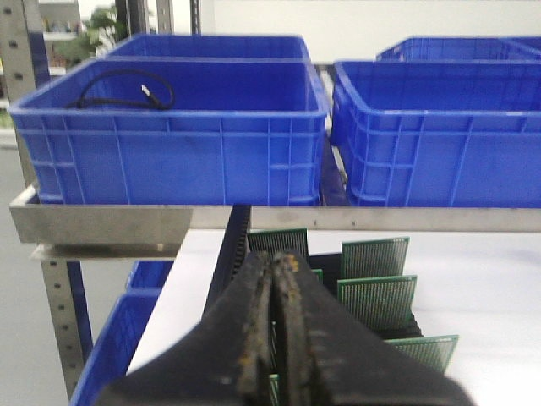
1. What's the depth to pixel [30, 18]? (Unit: inches)
26.7 inches
2. What's the range from the camera to pixel [84, 189]? (Unit: inches)
23.5 inches
3. Please compute the straight-line distance between pixel [306, 121] and pixel [30, 18]. (Unit: inches)
19.4 inches
4. Compute the depth of pixel [484, 359] in camera coordinates. (Unit: inches)
14.8 inches
5. Give the depth of pixel [279, 206] relative to the camera. (Unit: inches)
23.8 inches
6. Work out which of pixel [306, 121] and pixel [8, 318] is closer to the camera.
Pixel [306, 121]
